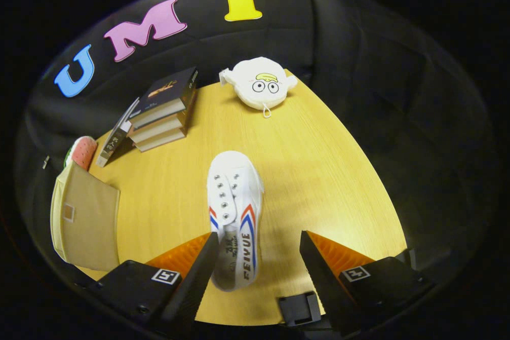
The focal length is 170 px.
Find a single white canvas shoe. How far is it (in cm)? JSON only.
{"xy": [235, 211], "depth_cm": 21.5}
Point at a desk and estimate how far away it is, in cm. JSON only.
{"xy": [316, 175], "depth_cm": 28.0}
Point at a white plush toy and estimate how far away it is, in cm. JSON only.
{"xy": [260, 84], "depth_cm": 34.3}
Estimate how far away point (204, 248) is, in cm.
11.4
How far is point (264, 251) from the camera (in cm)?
22.4
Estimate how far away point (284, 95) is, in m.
0.37
